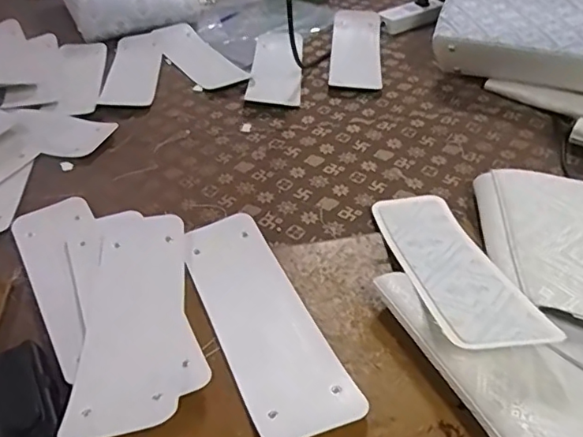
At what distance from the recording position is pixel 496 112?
0.824 meters

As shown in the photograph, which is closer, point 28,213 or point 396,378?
point 396,378

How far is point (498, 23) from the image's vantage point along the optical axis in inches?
32.51

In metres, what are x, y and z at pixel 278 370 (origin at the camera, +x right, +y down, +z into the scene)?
(-0.012, 0.126, 0.457)

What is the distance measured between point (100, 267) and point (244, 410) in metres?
0.225

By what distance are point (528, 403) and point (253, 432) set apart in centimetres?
20.0

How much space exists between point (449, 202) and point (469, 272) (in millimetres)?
163

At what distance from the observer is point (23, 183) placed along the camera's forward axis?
680mm

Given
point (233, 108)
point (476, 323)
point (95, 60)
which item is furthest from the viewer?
point (95, 60)

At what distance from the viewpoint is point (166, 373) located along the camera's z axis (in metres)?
0.432

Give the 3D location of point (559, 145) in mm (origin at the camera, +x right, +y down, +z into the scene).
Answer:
(359, -99, 748)

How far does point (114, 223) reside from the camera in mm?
599

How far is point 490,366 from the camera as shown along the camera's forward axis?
16.55 inches

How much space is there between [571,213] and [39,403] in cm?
52.7

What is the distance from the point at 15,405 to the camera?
0.418 m

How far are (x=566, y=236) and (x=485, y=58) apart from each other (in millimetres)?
396

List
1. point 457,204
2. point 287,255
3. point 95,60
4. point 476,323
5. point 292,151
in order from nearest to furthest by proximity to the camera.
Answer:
point 476,323 < point 287,255 < point 457,204 < point 292,151 < point 95,60

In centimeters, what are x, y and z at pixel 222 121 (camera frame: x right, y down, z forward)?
(-10.4, -14.6, 81.3)

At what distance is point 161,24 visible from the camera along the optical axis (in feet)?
3.433

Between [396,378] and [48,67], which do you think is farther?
[48,67]

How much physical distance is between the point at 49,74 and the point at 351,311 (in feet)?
2.449

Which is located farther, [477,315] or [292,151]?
[292,151]

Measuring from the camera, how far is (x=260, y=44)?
1026mm
